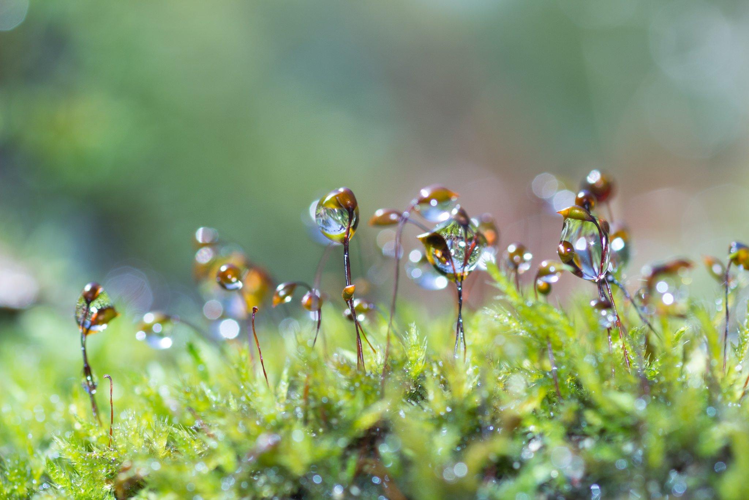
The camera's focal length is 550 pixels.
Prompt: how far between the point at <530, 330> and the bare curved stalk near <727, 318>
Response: 1.4 cm.

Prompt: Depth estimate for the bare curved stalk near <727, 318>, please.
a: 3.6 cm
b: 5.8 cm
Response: a: 3.6 cm

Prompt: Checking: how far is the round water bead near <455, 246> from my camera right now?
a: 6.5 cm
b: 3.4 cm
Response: b: 3.4 cm

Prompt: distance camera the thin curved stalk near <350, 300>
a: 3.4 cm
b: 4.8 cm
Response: a: 3.4 cm

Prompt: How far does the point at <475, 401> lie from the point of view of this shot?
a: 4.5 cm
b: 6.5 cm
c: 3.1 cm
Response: c: 3.1 cm

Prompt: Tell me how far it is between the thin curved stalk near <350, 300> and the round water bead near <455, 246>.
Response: 0.7 cm.

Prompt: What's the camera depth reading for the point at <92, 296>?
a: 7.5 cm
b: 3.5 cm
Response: b: 3.5 cm

